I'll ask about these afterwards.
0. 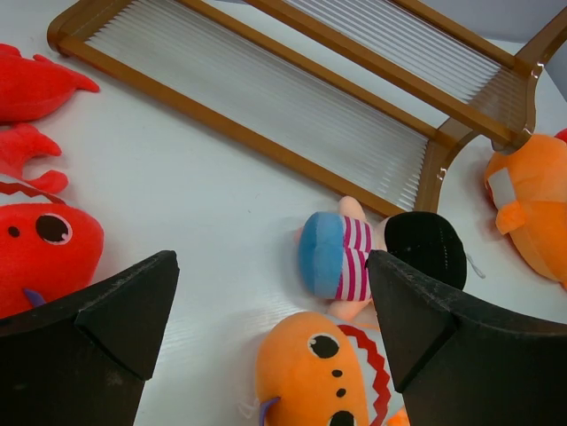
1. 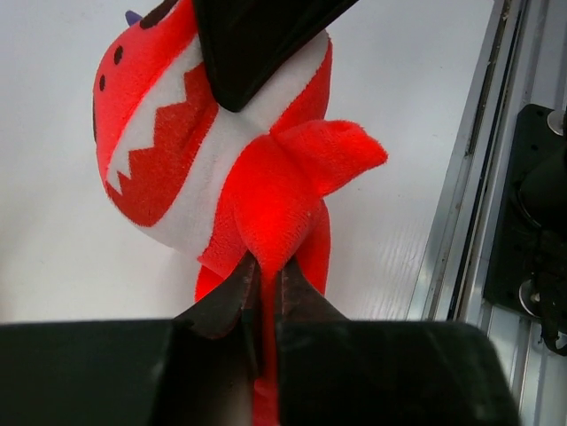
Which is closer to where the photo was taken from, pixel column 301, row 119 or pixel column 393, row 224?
pixel column 301, row 119
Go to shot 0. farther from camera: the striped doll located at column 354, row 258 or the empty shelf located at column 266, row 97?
empty shelf
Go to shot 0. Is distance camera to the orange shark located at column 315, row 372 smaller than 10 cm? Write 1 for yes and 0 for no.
0
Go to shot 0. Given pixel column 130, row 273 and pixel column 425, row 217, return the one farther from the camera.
pixel column 425, row 217
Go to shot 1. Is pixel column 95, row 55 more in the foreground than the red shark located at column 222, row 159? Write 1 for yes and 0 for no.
0
